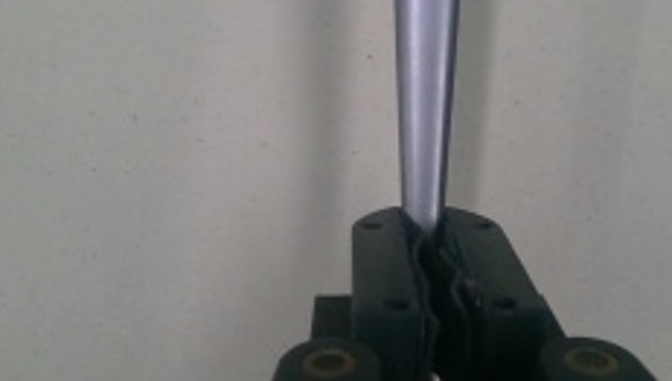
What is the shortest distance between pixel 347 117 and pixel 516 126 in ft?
0.12

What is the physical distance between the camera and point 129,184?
136 millimetres

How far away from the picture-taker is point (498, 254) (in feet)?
0.27

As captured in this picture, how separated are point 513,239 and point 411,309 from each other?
69 mm

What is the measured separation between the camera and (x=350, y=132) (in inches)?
5.35

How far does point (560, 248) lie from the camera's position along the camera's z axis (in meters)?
0.13

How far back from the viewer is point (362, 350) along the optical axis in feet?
0.23

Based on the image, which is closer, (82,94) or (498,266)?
(498,266)

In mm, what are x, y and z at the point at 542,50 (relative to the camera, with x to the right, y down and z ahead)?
(45, -30, 136)

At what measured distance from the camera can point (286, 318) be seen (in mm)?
134

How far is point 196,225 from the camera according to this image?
0.444 ft

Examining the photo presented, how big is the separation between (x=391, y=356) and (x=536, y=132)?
80mm

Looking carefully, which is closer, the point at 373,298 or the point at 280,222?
the point at 373,298

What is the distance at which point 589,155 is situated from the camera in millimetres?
135

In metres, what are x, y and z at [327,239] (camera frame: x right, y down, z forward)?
(-0.002, 0.011, 0.135)

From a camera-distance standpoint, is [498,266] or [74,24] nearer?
[498,266]

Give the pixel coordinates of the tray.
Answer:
[42,91]

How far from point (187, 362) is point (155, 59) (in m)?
0.07
